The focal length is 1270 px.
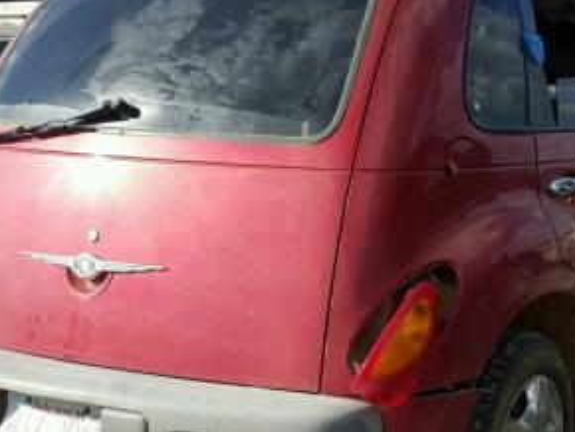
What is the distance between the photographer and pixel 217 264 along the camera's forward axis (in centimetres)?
316

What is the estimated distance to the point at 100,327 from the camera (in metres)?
3.25

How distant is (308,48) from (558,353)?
1.15 meters

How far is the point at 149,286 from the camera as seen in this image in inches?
127

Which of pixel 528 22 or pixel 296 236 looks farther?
pixel 528 22

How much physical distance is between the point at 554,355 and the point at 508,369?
0.28 metres

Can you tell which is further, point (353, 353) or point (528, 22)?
point (528, 22)

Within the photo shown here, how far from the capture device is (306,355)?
3.05m

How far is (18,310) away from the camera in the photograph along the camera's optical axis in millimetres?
3399

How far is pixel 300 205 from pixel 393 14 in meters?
0.61

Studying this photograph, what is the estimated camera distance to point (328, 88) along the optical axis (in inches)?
130

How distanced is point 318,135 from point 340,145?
0.22 ft

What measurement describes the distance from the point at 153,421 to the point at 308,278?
1.65ft

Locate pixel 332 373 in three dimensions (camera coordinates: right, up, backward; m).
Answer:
(0.11, -0.38, -3.03)

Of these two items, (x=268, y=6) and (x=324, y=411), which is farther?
(x=268, y=6)

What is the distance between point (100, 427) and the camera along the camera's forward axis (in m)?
3.16

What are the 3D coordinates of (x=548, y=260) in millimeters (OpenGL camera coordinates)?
(733, -124, -3541)

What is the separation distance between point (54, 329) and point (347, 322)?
0.80 m

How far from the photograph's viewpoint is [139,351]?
321 centimetres

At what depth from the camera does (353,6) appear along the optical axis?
344 cm

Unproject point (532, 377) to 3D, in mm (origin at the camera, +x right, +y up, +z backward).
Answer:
(693, -456, -3547)
